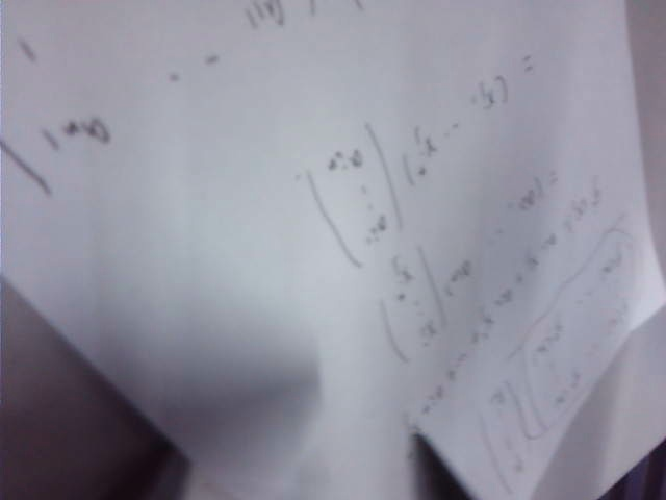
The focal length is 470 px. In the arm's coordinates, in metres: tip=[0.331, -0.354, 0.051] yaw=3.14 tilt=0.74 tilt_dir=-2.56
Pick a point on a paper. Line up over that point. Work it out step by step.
Paper: at (378, 202)
Going straight down, the gripper lands at: (257, 410)
Error right in the picture ≈ 0.034 m
Error up in the picture ≈ 0.047 m
Picture right, in the arm's axes = (cos(yaw), sin(yaw)) = (cos(3.14), sin(3.14)) = (-1.000, 0.002)
Picture up, in the arm's axes = (-sin(yaw), cos(yaw)) = (-0.002, -1.000)
Move = error right * picture right + error up * picture up = 0.034 * (-1.000, 0.002) + 0.047 * (-0.002, -1.000) = (-0.034, -0.047) m
New position = tip + move = (0.331, -0.354) + (-0.034, -0.047) = (0.297, -0.401) m
Length of the move = sqrt((-0.034)^2 + (-0.047)^2) = 0.058 m
Lined up before the move (within 0.02 m)? 0.058 >= 0.02, so no
